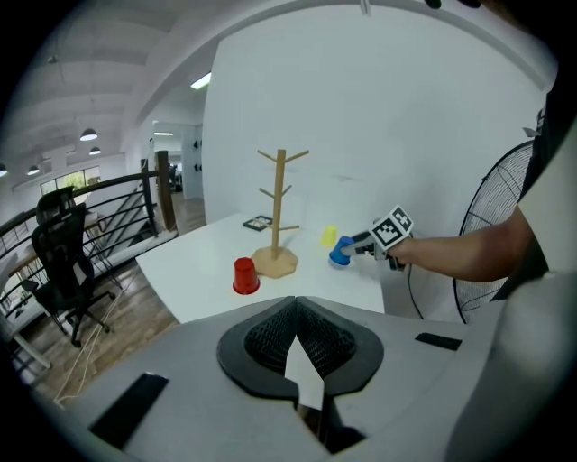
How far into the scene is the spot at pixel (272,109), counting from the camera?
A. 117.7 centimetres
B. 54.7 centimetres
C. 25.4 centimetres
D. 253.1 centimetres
B
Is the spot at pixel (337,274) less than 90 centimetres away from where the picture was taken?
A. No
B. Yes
B
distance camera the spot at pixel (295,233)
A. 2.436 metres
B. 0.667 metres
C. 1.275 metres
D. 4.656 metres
B
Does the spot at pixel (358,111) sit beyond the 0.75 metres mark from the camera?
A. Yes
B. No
B
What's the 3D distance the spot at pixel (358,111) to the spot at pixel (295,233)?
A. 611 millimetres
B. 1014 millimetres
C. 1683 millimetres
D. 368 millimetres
A
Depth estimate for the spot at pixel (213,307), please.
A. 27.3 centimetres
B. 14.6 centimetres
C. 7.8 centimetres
A
